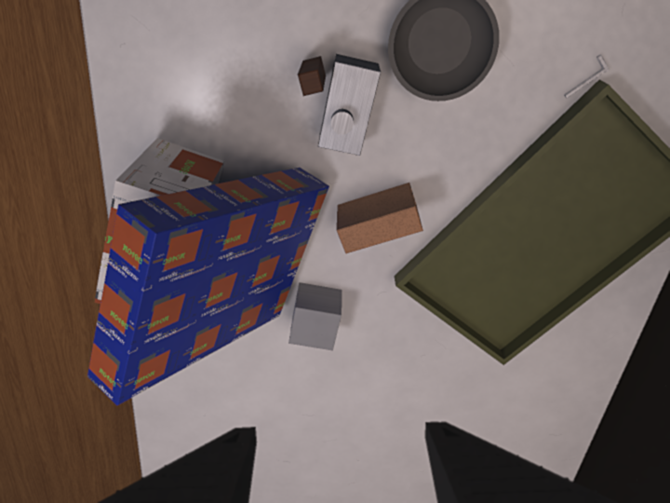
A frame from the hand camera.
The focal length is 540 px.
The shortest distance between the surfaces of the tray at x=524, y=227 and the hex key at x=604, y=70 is 0.3 centimetres.
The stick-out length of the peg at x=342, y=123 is 1.0 centimetres.
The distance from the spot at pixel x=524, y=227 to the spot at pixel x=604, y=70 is 15.2 centimetres.
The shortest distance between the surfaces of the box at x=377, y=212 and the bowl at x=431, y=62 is 8.1 centimetres.
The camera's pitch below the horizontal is 60°.
